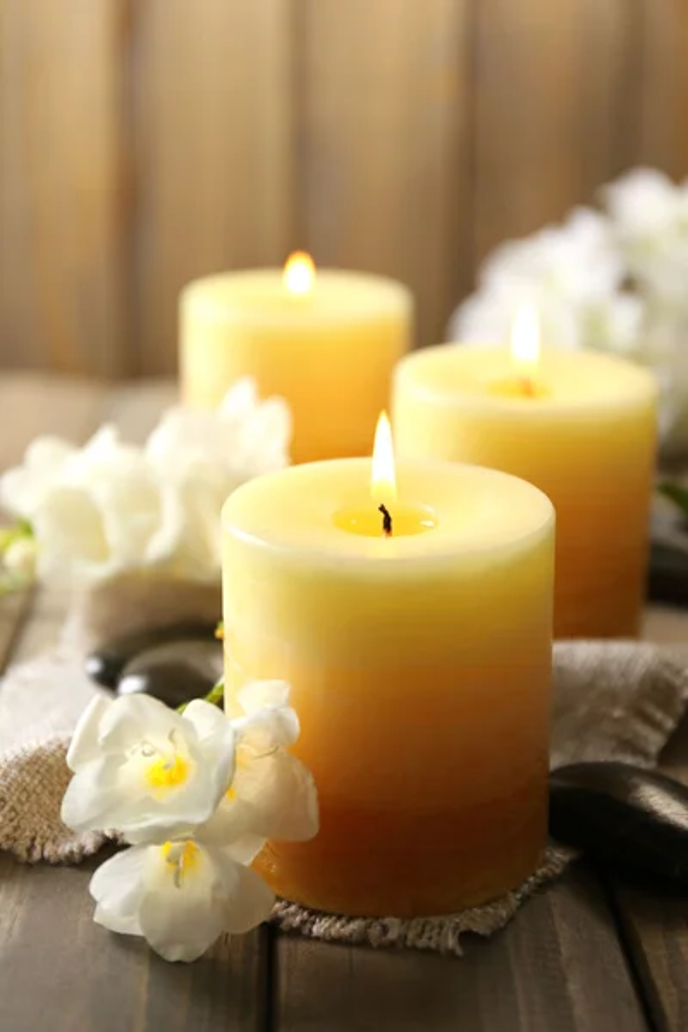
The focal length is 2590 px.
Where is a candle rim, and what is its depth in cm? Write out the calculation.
Pixel: (394, 544)
Edge pixels: (222, 527), (552, 527)
Apparent span = 552 - 222 = 330 px
True span ≈ 7.0 cm
Depth = focal length · true span / apparent span = 2590 · 7.0 / 330 = 54.9 cm
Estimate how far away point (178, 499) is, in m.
0.695
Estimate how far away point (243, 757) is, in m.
0.543
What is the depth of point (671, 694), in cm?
65.8
